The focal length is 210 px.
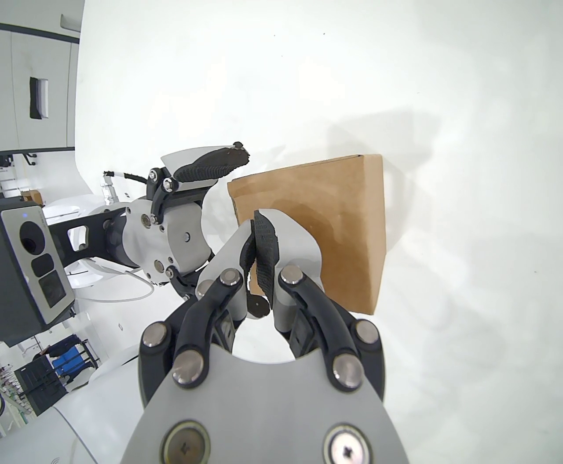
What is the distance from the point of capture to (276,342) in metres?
0.270

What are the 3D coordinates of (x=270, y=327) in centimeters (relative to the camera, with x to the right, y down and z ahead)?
(-0.5, 13.6, 26.8)

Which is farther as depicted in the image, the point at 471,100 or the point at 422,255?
the point at 422,255

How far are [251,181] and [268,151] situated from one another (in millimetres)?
97

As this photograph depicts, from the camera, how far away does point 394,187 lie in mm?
155

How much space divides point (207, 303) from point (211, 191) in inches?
8.07

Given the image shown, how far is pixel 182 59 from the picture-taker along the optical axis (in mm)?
229

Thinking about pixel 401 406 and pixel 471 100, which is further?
pixel 401 406

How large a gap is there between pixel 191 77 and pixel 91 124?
300 millimetres

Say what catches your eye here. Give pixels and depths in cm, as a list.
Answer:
- carton [333, 224]: 10.0 cm

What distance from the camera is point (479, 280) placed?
13.9cm

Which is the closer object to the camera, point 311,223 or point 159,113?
point 311,223

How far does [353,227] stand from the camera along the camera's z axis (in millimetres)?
96

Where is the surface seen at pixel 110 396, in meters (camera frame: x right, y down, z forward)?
(-0.275, 0.296, 0.321)

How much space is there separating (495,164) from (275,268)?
0.153 m

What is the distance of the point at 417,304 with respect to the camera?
0.547 feet

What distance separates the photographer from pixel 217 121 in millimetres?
227

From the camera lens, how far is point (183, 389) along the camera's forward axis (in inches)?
1.97
